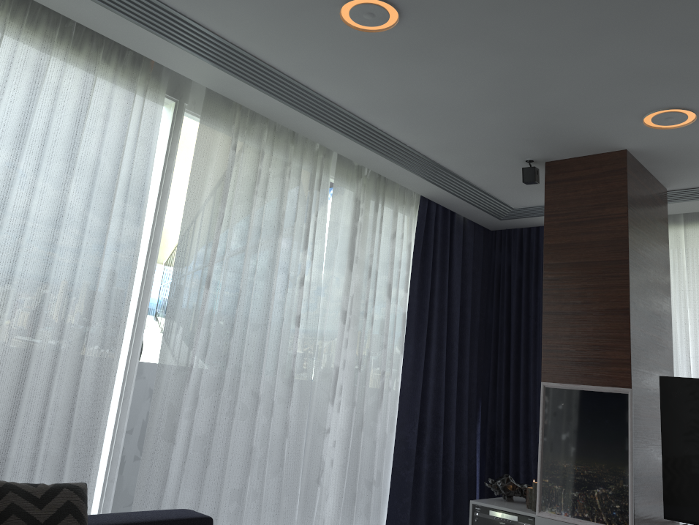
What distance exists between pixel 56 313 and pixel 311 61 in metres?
1.65

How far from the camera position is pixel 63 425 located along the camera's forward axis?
2908 mm

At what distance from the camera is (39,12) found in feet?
9.52

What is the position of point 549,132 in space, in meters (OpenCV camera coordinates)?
(1.13, -0.73, 3.60)

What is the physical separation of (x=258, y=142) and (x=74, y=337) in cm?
150

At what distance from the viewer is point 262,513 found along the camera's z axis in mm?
3702

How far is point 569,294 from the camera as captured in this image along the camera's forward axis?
3.78 metres

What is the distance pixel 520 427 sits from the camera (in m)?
5.26

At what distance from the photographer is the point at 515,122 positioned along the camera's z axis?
3.52 meters

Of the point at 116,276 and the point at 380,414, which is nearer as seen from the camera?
the point at 116,276

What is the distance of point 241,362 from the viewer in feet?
11.9

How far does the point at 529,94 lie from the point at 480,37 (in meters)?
0.58

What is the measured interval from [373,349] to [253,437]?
1.22 meters

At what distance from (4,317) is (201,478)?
128 cm

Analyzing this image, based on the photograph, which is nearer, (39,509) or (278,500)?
(39,509)

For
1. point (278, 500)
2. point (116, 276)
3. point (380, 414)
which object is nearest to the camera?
point (116, 276)

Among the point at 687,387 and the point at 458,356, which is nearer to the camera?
the point at 687,387

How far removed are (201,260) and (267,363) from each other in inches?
30.3

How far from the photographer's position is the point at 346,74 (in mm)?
3153

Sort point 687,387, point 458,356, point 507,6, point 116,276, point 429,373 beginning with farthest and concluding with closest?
point 458,356 > point 429,373 > point 687,387 > point 116,276 > point 507,6

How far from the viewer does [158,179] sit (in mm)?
3452

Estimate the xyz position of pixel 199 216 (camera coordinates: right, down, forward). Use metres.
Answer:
(-0.81, -0.25, 3.48)

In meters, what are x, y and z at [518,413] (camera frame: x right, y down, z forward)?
(1.37, 1.21, 5.38)
